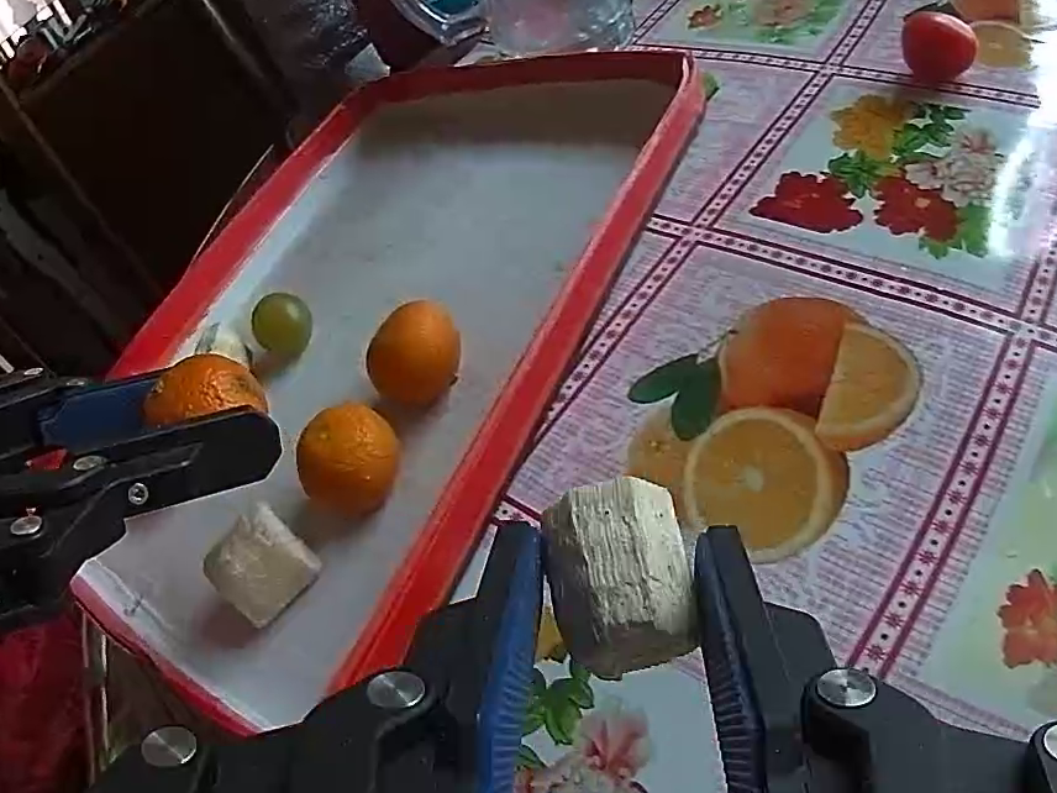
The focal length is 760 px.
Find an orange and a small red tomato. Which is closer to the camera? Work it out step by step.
Orange: pixel (348, 448), depth ≈ 22.1 cm
Small red tomato: pixel (939, 42), depth ≈ 28.4 cm
Depths: 22.1 < 28.4
Closer: orange
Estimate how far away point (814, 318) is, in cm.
23.7
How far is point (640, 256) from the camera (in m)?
0.280
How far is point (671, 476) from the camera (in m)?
0.214
